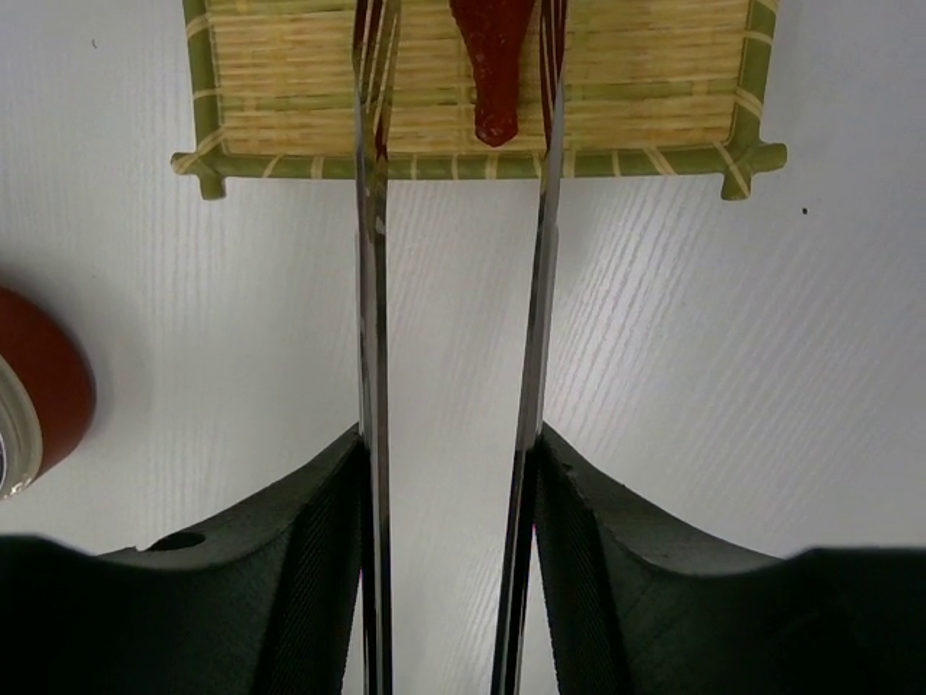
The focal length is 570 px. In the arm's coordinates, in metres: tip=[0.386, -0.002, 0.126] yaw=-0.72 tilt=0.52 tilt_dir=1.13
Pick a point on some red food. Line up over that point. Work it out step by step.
Red food: pixel (494, 25)
Going straight down, the gripper lands at: (491, 308)
Offset right in the picture ~ 0.001 m
Offset up in the picture ~ 0.107 m
Picture right, in the arm's axes = (cos(yaw), sin(yaw)) = (cos(-0.72), sin(-0.72)) = (0.752, -0.659)
Picture up, in the arm's axes = (-sin(yaw), cos(yaw)) = (0.659, 0.752)
Move = offset right * picture right + offset up * picture up = 0.001 * (0.752, -0.659) + 0.107 * (0.659, 0.752) = (0.071, 0.080) m
Target = tip + move = (0.386, -0.002) + (0.071, 0.080) = (0.457, 0.078) m
Length of the move = sqrt(0.071**2 + 0.080**2) = 0.107 m
Lined up before the move (within 0.02 m)? 0.107 >= 0.02, so no
